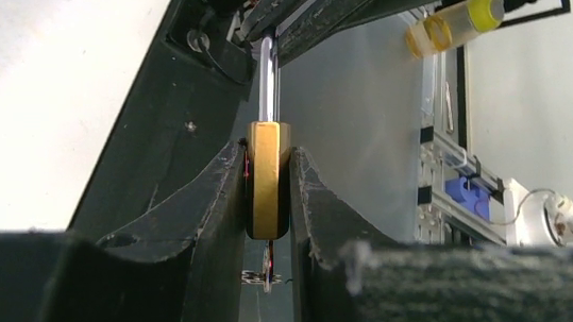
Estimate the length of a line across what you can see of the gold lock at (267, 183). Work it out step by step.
Real size ≈ 3.1 cm
Opposite edges: (267, 239), (269, 122)
Apparent size = √((269 − 267)² + (239 − 122)²) = 117 px
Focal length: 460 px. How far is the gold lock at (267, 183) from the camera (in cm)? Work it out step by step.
Depth = focal length × real size / apparent size = 460 × 3.1 / 117 = 12.2 cm
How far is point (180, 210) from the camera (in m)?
0.09
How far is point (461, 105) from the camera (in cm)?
275.5
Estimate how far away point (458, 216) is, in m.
0.81
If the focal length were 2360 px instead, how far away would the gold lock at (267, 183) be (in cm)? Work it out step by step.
Depth = focal length × real size / apparent size = 2360 × 3.1 / 117 = 62.5 cm
